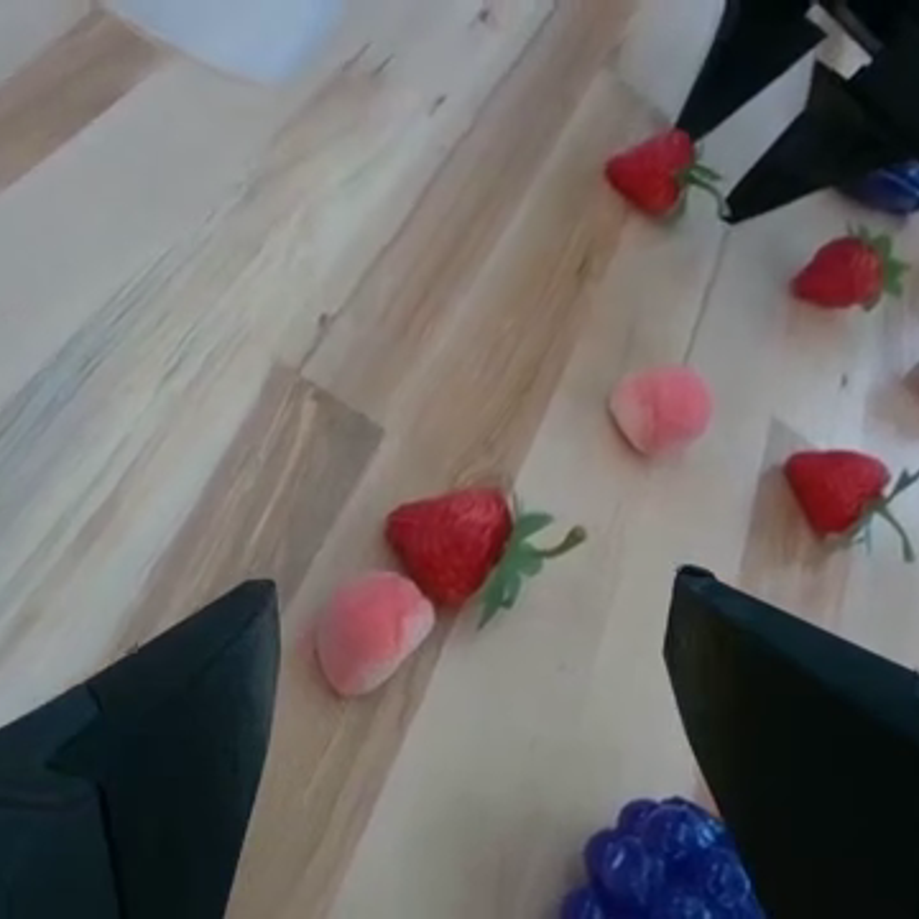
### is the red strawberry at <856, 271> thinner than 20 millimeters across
Nope

